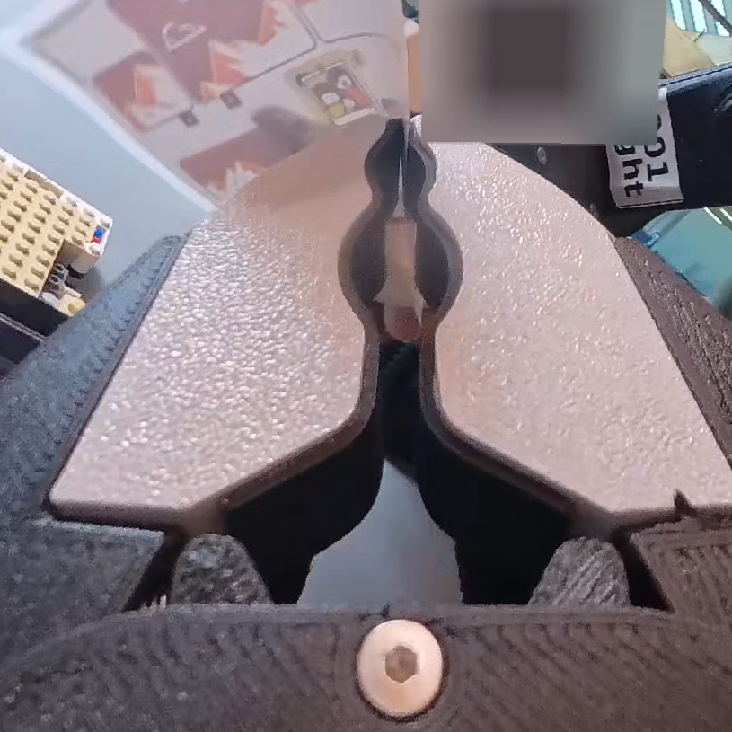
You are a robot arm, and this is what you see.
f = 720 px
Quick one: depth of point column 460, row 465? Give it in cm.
7.4cm, roughly.

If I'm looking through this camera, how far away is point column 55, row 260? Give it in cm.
Estimated at 28.4cm.

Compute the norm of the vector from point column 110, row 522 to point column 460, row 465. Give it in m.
Looks like 0.032m.

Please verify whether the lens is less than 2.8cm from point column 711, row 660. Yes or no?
no

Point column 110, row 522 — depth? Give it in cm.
Estimated at 7.0cm.

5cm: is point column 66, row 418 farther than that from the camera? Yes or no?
yes

